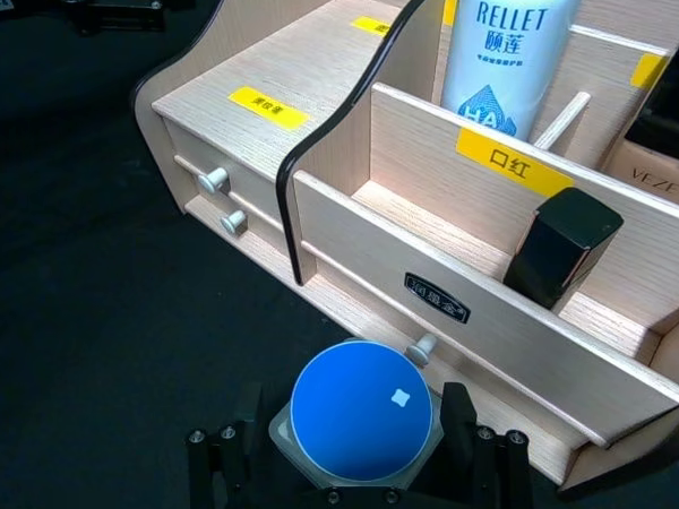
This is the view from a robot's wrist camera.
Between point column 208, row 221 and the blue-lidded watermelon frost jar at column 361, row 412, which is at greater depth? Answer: point column 208, row 221
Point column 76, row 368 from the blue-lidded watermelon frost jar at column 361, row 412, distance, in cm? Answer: 16.9
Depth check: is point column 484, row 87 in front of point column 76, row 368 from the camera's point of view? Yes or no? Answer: yes
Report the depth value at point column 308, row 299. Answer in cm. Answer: 25.7
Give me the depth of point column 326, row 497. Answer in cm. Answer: 10.4
